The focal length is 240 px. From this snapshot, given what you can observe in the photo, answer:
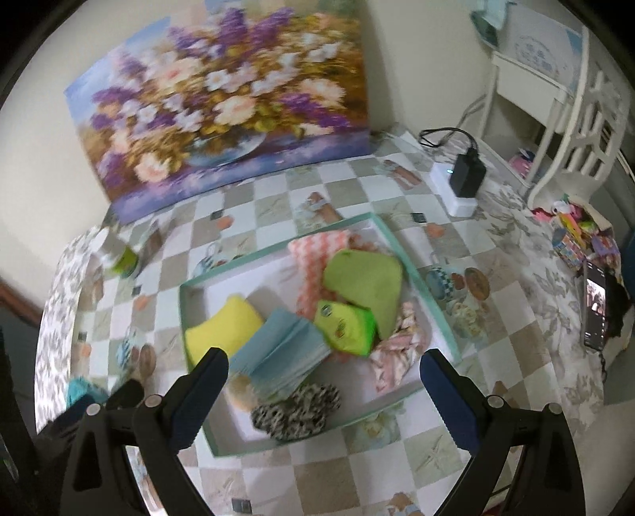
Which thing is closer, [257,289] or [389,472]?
[389,472]

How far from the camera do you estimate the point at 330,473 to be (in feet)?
0.677

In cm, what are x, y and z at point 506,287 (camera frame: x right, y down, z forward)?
(27.9, 1.1, 29.1)

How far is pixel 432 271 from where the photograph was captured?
0.316 m

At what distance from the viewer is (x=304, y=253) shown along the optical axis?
28.0 centimetres

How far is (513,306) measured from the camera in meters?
0.275

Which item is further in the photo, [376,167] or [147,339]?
[376,167]

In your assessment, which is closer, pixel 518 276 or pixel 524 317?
pixel 524 317

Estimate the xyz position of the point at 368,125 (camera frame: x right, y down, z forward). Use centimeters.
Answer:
(9.3, -30.6, 41.0)

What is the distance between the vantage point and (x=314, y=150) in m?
0.435

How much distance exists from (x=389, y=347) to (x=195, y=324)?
25.6 cm

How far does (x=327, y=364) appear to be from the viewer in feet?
0.879

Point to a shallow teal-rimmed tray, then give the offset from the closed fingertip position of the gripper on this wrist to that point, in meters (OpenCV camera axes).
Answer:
(416, 274), offset (0.116, -0.043, 0.154)

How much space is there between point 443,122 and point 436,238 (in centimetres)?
38.7

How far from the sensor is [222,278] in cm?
33.3

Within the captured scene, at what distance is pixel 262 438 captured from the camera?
0.232m

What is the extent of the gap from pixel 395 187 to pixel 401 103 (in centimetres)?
26.6

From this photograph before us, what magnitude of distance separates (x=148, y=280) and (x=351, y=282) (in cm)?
35.3
